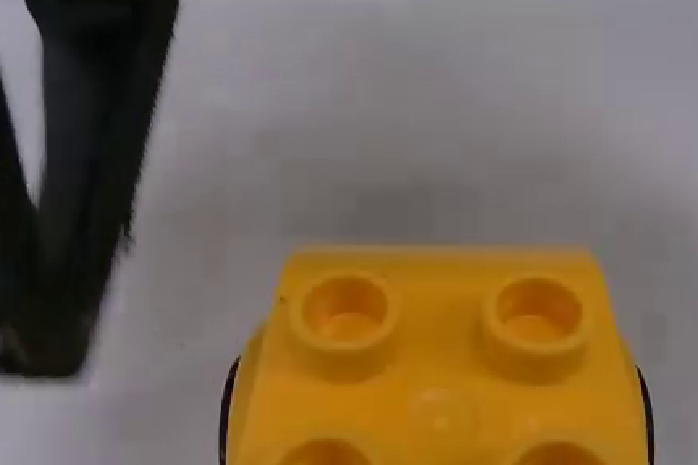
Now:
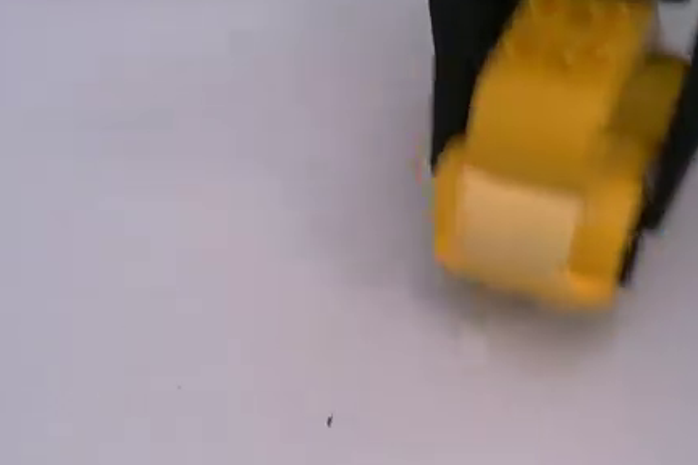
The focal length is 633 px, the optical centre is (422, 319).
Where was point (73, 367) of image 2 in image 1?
out of view
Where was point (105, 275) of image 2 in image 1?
out of view
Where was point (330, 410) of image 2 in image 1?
out of view
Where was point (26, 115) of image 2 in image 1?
out of view
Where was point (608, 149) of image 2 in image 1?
moved
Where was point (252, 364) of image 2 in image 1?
out of view
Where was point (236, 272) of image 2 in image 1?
out of view
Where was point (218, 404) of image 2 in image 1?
out of view
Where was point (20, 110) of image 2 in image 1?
out of view
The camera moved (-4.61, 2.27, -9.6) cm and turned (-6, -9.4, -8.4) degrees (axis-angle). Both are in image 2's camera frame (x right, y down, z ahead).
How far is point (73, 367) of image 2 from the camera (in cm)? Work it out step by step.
Same point in image 1: out of view, so can't triangulate
Estimated depth ≈ 20.1 cm
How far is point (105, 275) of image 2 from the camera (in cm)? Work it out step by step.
Same point in image 1: out of view, so can't triangulate
Estimated depth ≈ 22.1 cm
